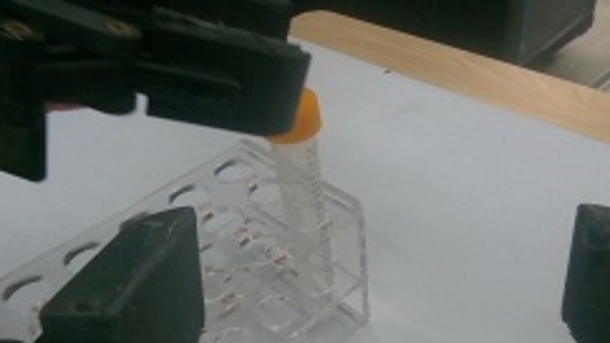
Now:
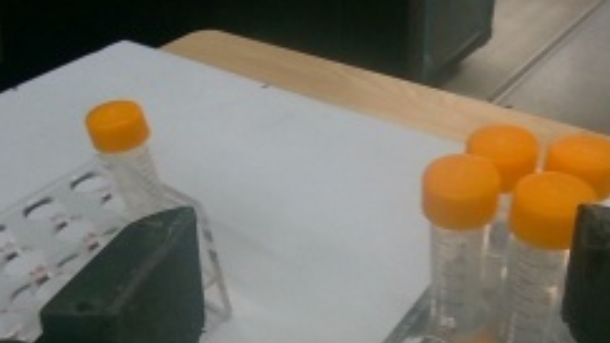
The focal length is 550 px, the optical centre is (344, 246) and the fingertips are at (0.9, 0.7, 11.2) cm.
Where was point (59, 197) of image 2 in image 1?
[202, 185]
